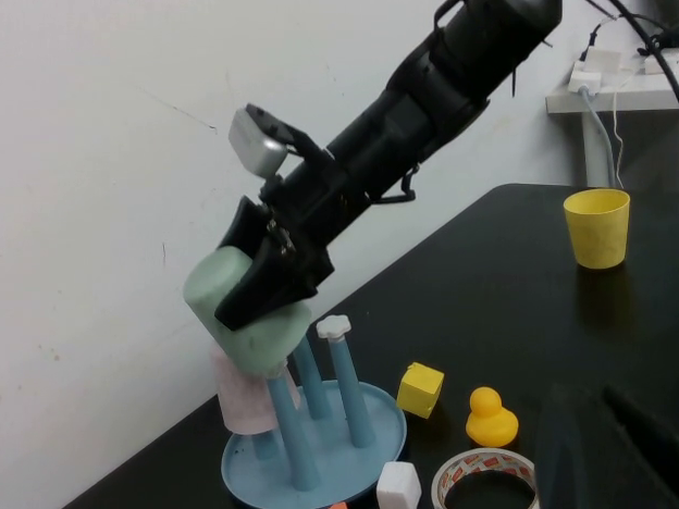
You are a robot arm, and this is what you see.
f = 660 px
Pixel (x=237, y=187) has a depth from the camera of 0.795 metres.
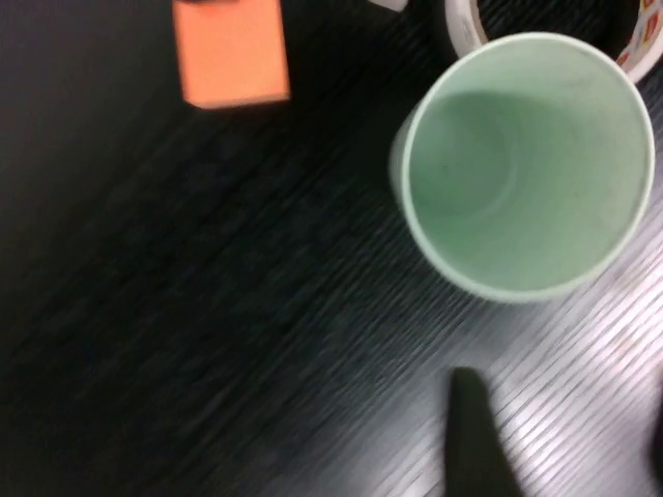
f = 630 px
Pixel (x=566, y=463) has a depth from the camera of 0.290 metres.
